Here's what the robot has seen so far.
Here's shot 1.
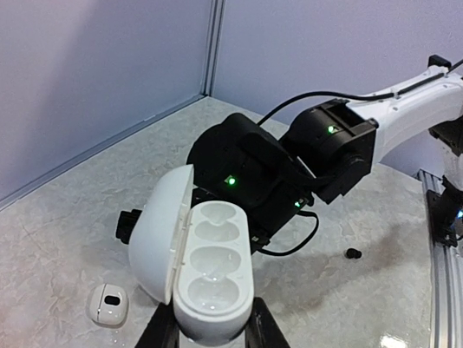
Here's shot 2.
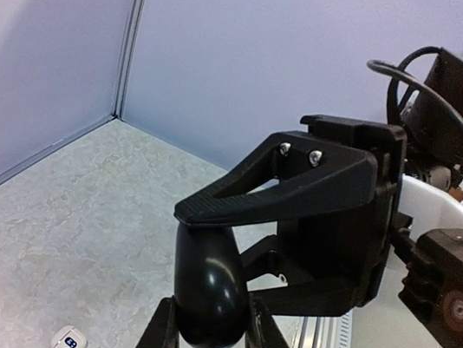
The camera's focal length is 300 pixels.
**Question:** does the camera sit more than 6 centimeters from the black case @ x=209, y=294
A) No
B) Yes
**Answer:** B) Yes

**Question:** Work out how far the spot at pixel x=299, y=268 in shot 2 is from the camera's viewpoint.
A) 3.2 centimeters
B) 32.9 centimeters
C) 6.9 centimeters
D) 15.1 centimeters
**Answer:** D) 15.1 centimeters

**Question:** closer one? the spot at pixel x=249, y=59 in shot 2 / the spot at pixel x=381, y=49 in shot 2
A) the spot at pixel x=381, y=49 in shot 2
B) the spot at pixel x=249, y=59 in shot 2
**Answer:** A) the spot at pixel x=381, y=49 in shot 2

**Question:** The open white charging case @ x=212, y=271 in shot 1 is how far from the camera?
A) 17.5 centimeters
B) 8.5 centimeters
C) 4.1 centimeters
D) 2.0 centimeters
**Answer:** B) 8.5 centimeters

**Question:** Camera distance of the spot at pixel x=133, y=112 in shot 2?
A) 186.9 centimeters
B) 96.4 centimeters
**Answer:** B) 96.4 centimeters

